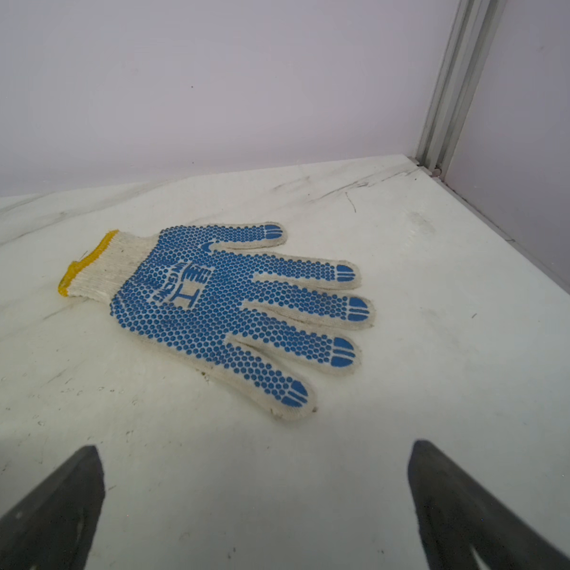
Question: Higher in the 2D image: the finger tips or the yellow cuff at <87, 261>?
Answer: The yellow cuff at <87, 261>

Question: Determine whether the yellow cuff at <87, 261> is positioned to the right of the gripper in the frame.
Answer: No

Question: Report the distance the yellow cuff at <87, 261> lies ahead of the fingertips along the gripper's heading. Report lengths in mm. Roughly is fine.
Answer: 168 millimetres

